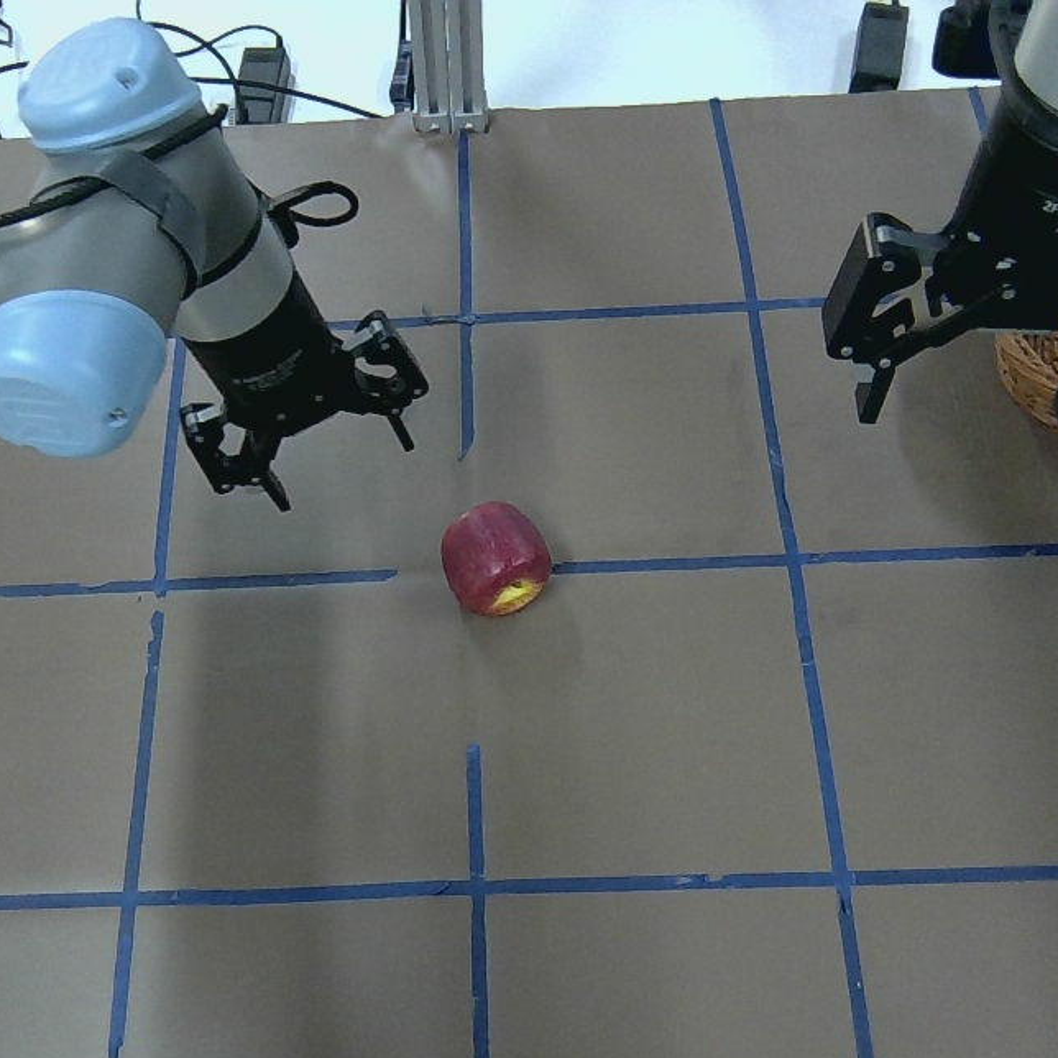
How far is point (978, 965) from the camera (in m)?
0.747
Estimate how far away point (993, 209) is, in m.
0.430
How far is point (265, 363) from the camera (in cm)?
63.3
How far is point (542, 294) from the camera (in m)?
0.988
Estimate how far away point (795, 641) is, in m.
0.843
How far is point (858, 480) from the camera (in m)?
0.900
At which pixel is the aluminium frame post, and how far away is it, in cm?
(449, 36), 97.1 cm
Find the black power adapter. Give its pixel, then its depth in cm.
(881, 45), 115.5 cm
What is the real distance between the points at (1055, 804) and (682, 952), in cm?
28.0
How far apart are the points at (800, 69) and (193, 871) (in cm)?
98.9
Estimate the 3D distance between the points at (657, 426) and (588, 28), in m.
0.553
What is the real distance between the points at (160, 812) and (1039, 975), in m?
0.602
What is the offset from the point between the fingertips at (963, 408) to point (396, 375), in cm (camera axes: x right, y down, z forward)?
-27.7, -4.7, 16.8
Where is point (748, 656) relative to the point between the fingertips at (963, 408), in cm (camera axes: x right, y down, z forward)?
-2.4, 13.5, 29.8
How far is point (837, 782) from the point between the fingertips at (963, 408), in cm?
33.9
